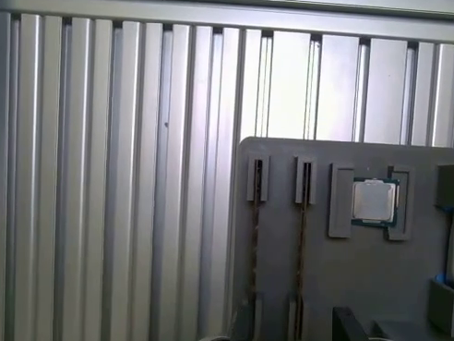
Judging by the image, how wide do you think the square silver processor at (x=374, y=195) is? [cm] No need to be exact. about 3cm
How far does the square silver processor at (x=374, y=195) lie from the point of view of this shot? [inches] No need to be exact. about 11in
